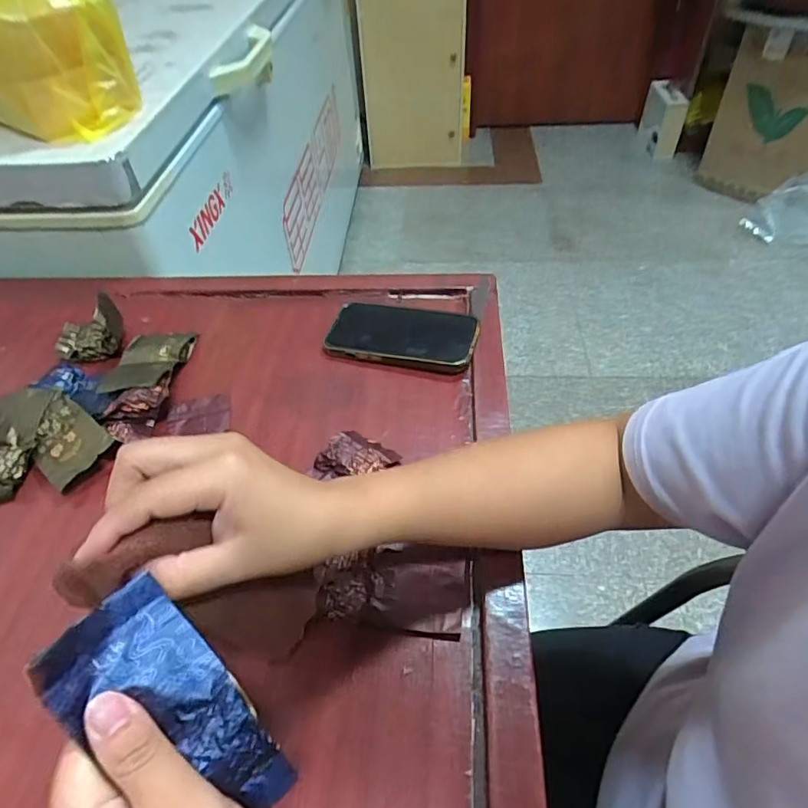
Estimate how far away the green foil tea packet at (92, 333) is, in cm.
55.5
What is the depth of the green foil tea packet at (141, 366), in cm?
53.1
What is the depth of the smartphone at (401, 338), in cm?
53.7
